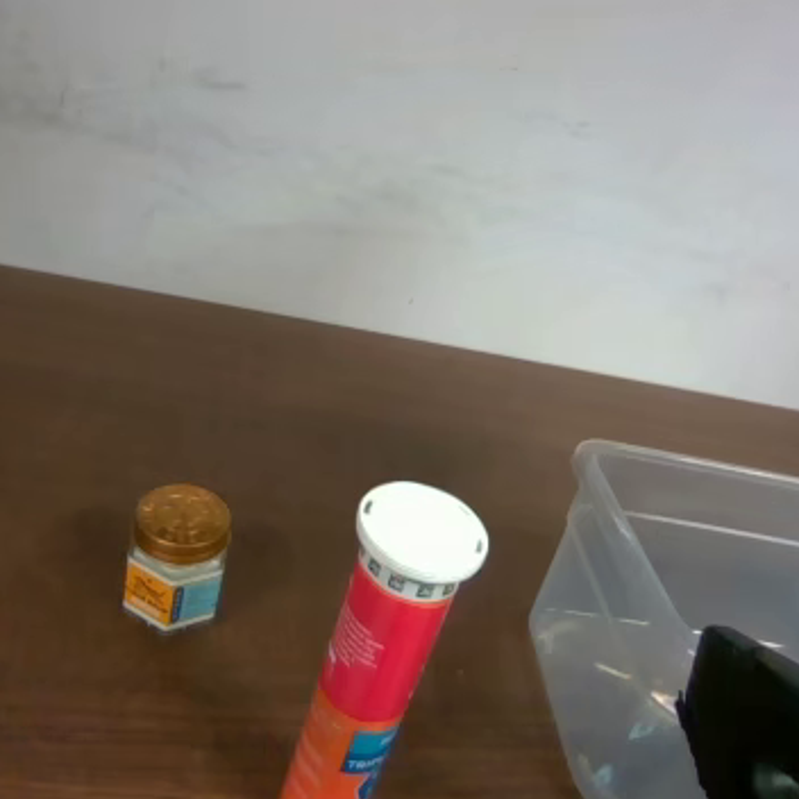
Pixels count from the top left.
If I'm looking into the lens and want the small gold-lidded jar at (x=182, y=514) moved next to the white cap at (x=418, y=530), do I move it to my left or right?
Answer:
Left
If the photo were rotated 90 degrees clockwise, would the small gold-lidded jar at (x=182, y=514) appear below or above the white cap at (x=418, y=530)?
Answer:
Above
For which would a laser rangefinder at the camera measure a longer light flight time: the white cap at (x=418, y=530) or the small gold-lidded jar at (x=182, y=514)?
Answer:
The small gold-lidded jar
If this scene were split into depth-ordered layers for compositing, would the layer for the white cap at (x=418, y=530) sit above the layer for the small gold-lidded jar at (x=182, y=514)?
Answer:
Yes
